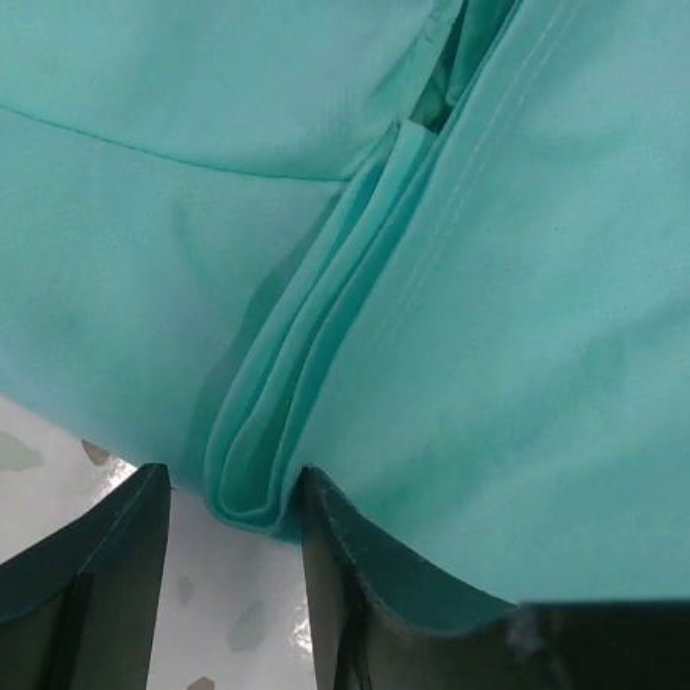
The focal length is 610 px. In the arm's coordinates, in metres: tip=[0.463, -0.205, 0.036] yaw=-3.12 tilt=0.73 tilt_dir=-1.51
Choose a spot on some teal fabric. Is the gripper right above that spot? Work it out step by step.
Teal fabric: at (417, 249)
Where the gripper would land: (235, 469)
Error right in the picture ≈ 0.043 m
Error up in the picture ≈ 0.055 m
Picture right, in the arm's axes = (cos(yaw), sin(yaw)) = (cos(-3.12), sin(-3.12)) = (-1.000, -0.022)
Picture up, in the arm's axes = (-sin(yaw), cos(yaw)) = (0.022, -1.000)
Move = error right × picture right + error up × picture up = 0.043 × (-1.000, -0.022) + 0.055 × (0.022, -1.000) = (-0.042, -0.056) m
Target = tip + move = (0.463, -0.205) + (-0.042, -0.056) = (0.421, -0.261) m
Length of the move = √((-0.042)² + (-0.056)²) = 0.070 m
Lined up (within 0.02 m)? 0.070 ≥ 0.02, so no
